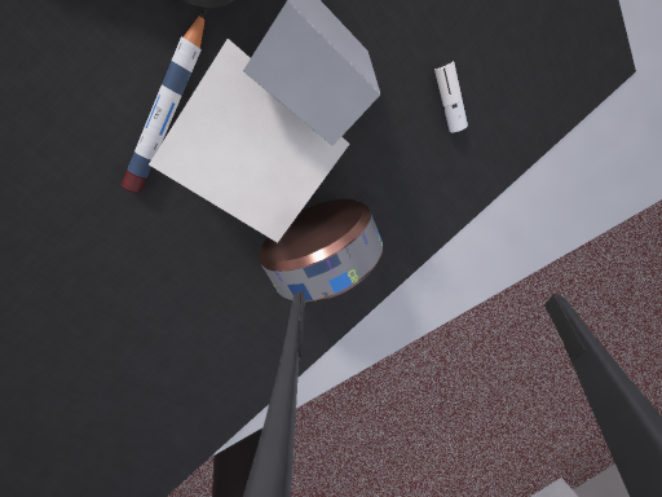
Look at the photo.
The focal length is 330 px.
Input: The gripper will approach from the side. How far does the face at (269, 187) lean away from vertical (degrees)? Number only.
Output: 90
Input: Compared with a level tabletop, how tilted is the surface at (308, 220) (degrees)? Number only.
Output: 90
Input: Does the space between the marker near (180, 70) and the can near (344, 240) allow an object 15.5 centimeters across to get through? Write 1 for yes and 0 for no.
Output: 0
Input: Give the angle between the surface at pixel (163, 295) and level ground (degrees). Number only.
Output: 0
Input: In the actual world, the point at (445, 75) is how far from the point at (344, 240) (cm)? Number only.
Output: 15.2
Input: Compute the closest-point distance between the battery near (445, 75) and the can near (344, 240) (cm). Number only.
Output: 10.1
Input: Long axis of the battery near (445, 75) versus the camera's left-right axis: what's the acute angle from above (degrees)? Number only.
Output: 66
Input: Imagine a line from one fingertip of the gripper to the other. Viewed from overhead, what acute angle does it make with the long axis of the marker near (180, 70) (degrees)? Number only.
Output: 60
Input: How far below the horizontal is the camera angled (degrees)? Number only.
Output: 62
